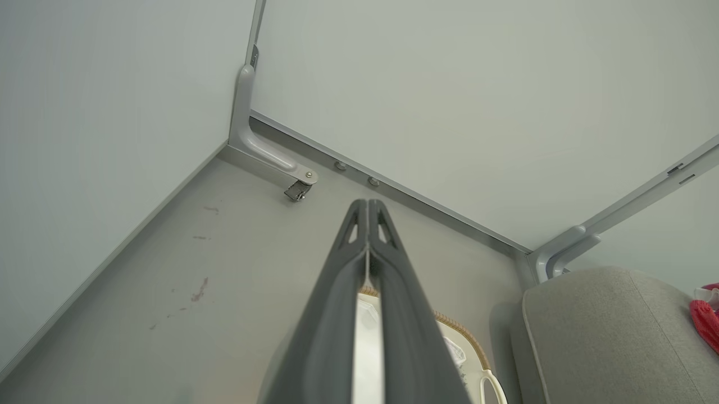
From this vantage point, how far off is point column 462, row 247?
Its depth is about 83.8 cm.

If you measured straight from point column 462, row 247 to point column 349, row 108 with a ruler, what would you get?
Looks like 53.4 cm.

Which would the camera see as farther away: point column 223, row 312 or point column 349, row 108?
Point column 349, row 108 lies farther out.

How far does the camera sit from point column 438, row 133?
Around 64.5 cm.

